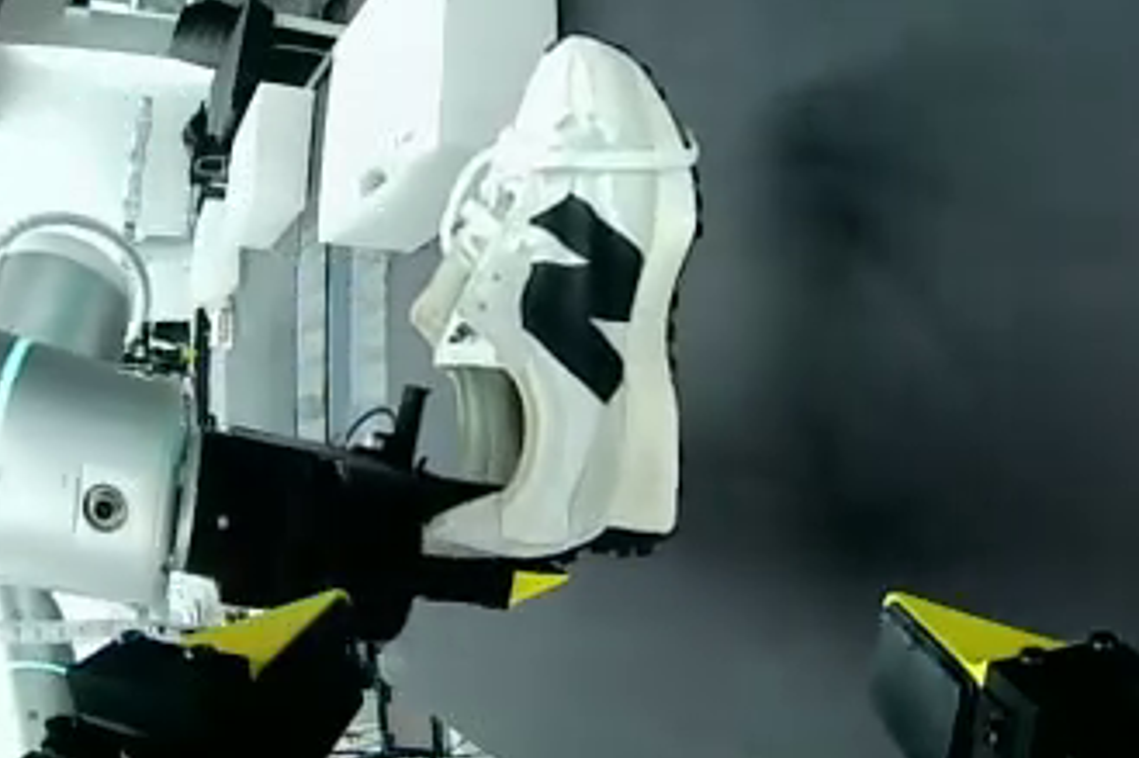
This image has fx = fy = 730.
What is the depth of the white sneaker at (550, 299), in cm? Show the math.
Real size ≈ 12.5 cm
Opposite edges: (425, 290), (670, 308)
Size in the image = √((670 − 425)² + (308 − 290)²) = 246 px
Distance from the camera = focal length × real size ÷ size in the image = 730 × 12.5 ÷ 246 = 37.1 cm
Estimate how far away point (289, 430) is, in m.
1.562
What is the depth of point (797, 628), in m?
0.469
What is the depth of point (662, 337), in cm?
37.1
